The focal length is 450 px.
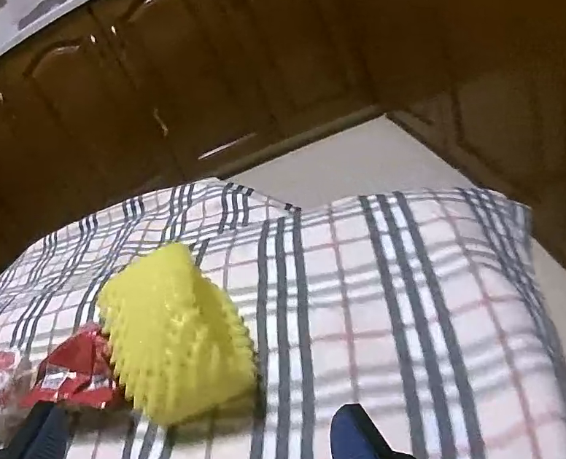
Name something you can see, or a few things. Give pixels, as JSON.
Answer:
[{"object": "yellow foam net", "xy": [179, 342]}]

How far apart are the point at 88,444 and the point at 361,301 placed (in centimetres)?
18.6

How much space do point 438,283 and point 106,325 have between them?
0.192 meters

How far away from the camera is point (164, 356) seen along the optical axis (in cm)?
20.5

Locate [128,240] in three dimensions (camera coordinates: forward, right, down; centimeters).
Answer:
(52.6, -18.7, 1.2)

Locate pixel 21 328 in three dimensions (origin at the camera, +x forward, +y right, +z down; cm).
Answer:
(34.6, -23.2, 8.5)

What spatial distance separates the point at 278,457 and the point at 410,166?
1.141 meters

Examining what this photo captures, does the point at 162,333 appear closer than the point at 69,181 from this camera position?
Yes

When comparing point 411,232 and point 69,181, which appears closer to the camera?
point 411,232

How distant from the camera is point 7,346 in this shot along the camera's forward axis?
0.339 metres

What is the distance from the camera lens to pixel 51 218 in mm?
1427

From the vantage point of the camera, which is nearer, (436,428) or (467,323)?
(436,428)

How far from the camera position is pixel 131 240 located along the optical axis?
526 mm

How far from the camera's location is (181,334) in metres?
0.205

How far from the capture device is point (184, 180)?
4.878 ft

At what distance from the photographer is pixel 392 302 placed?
0.811 feet

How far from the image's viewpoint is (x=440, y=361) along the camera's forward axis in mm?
207

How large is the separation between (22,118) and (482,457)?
1.481 m
